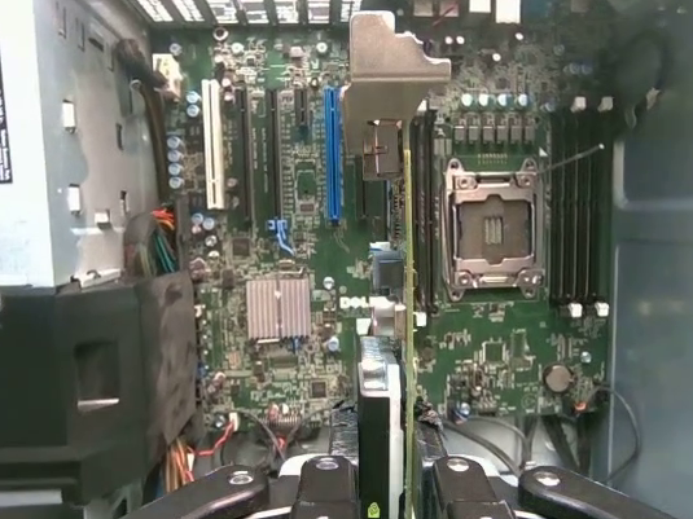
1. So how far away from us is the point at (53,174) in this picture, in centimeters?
22.2 cm.
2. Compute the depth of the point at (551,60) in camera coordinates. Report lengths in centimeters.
36.4 cm.
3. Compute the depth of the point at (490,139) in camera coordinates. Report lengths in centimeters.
36.1 cm.
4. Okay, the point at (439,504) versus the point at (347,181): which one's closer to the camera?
The point at (439,504).
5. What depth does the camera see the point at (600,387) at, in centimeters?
37.1 cm.
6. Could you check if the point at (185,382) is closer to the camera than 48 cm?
Yes.
